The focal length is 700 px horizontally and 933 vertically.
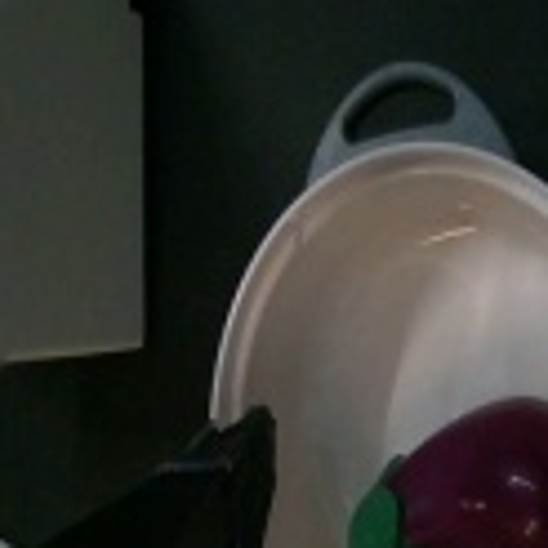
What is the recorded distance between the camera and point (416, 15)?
22.9 cm

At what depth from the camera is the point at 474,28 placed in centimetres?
22.1

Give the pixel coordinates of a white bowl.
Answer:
(438, 274)

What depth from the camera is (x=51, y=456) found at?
0.945 feet

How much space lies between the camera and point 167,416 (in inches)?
10.44

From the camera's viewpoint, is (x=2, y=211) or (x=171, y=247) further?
(x=171, y=247)

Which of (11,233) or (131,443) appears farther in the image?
(131,443)

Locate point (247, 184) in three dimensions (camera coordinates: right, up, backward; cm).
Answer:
(-0.9, 2.3, -25.4)

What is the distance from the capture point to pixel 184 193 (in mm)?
265

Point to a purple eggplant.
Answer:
(492,487)

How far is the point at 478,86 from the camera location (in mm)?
219

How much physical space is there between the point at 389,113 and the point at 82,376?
0.138m

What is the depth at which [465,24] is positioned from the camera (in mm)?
222

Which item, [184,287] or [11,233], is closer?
[11,233]

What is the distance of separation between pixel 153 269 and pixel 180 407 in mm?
39

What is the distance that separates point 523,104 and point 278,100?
0.275ft

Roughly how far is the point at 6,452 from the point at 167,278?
0.091 meters

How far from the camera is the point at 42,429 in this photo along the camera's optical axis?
29.0 cm

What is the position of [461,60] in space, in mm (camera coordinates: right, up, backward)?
(60, 52, -222)
